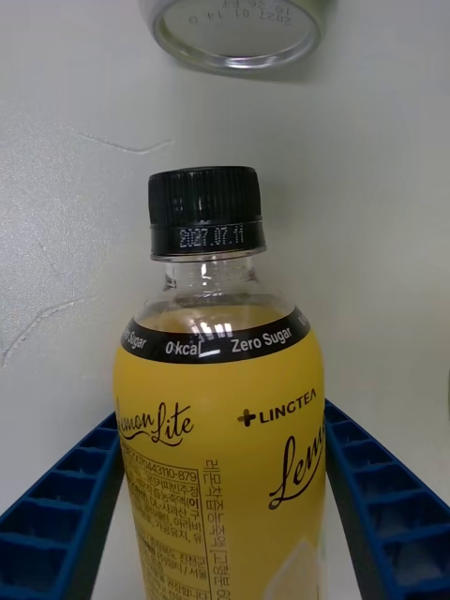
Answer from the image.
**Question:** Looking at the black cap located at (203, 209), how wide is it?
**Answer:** 21 mm

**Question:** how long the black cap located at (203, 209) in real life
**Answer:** 30 mm

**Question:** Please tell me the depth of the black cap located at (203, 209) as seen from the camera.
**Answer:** 90 mm

